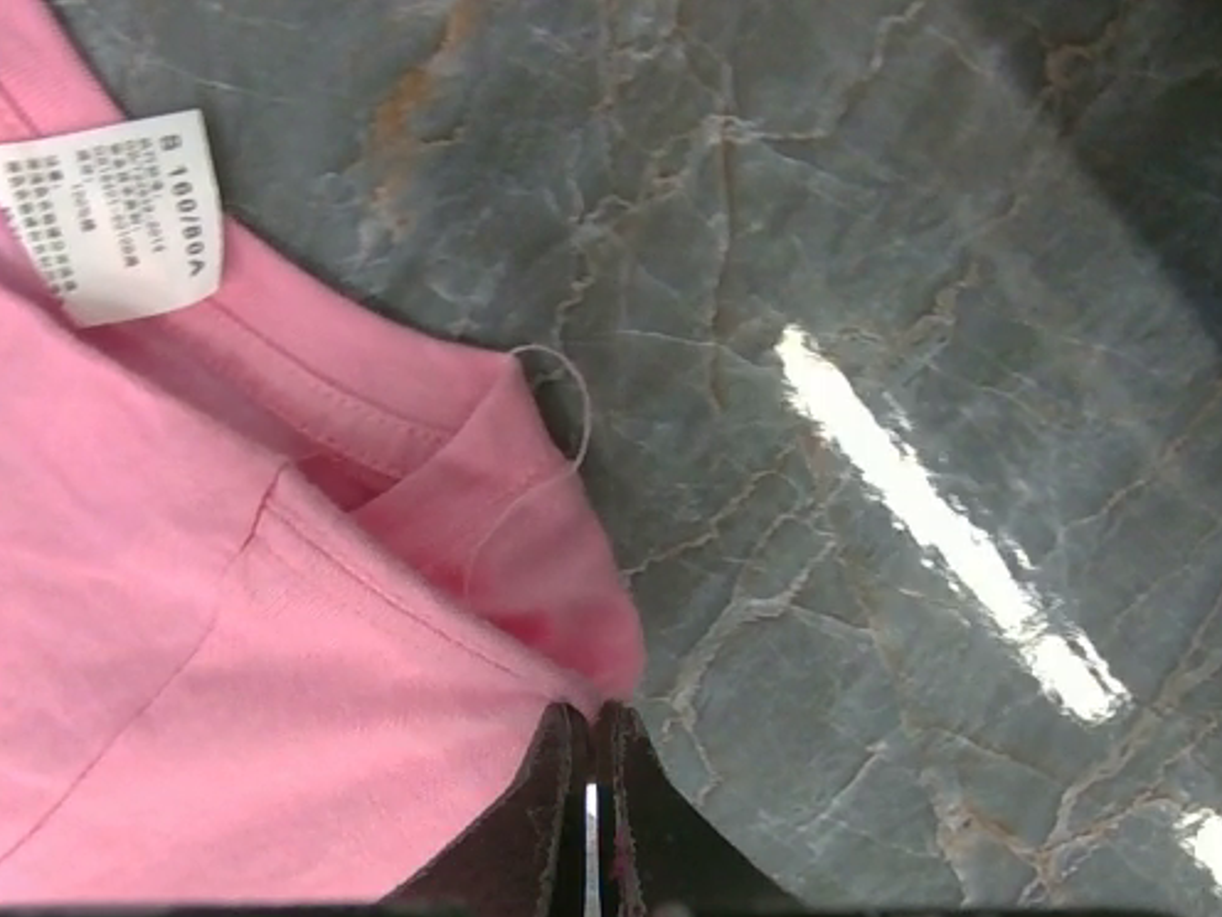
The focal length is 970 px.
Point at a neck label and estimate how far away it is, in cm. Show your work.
Location: (97, 215)
Edges: (19, 240), (220, 205)
Size in pixels = sqrt((220 - 19)^2 + (240 - 205)^2) = 204 px
Actual size: about 3.5 cm
Distance = focal length * actual size / size in pixels = 970 * 3.5 / 204 = 16.6 cm
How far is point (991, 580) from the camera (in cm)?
17.3
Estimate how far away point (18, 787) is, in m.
0.188
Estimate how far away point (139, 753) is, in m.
0.182
